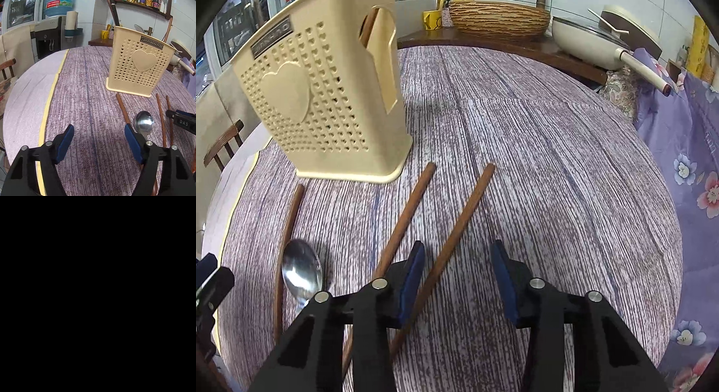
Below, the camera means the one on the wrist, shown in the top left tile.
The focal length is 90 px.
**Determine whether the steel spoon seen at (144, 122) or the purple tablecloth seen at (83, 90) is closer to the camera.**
The steel spoon.

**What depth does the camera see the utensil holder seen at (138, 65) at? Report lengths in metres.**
Approx. 0.172 meters.

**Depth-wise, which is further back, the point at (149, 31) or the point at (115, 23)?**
The point at (149, 31).

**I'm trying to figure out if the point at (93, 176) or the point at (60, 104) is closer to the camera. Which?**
The point at (93, 176).

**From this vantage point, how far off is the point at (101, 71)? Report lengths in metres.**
Approx. 0.296 meters.

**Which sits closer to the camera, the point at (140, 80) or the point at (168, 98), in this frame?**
The point at (140, 80).

